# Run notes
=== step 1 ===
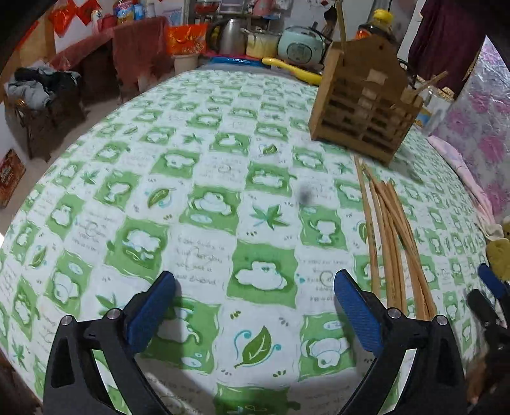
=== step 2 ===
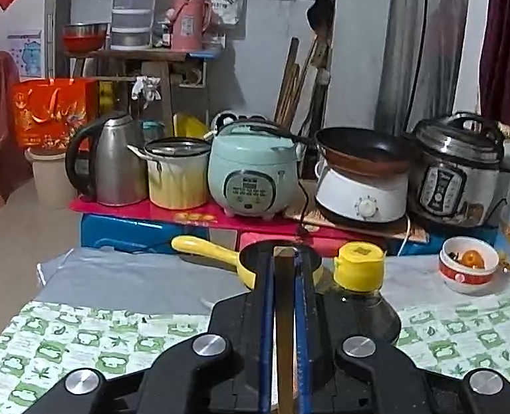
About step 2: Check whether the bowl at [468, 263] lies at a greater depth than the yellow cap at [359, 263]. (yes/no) yes
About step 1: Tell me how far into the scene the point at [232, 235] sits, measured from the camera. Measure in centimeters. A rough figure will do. around 14 cm
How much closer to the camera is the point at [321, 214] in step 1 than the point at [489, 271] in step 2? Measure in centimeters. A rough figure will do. 49 cm
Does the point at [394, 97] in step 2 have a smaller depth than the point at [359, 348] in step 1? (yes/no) no
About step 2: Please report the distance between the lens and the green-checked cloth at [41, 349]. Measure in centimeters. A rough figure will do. around 50 cm
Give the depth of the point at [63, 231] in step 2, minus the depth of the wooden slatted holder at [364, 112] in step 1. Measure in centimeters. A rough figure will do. 153 cm
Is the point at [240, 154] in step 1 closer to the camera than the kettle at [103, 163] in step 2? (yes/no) yes
